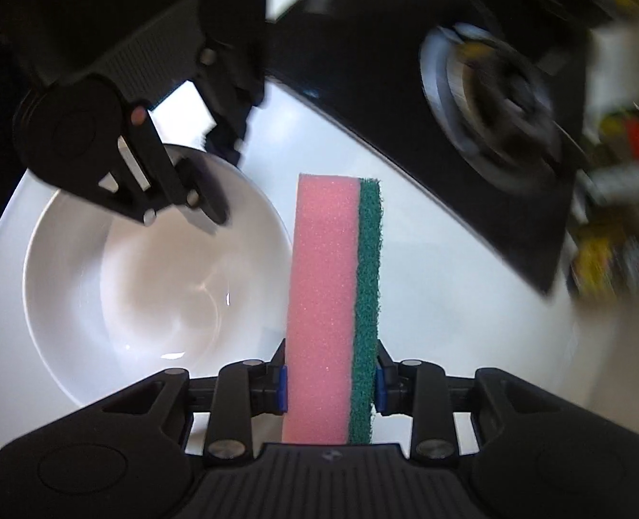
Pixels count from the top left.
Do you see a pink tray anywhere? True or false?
false
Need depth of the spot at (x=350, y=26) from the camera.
The spot at (x=350, y=26) sits about 11.3 inches away.
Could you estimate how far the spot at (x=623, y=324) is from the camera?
14.0 inches from the camera.
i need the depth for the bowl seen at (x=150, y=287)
Roughly 9.1 inches from the viewpoint.
